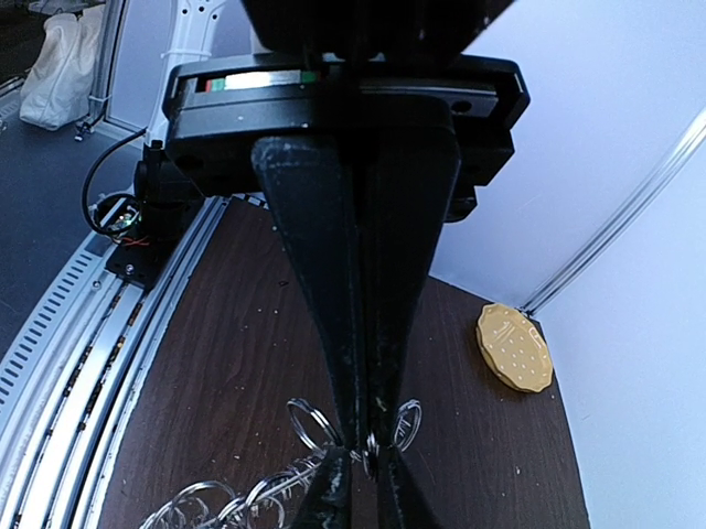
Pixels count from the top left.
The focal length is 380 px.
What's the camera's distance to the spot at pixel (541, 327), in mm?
I'd say 785 mm.

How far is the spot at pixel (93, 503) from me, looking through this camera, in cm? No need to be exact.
Estimated at 23 cm.

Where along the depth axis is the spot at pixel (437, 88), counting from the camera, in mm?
Its depth is about 88 mm.

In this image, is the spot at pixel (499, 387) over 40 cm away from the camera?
yes

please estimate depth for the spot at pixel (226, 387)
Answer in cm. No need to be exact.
About 38 cm.

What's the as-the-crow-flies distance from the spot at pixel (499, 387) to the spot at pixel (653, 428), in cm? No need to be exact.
29 cm

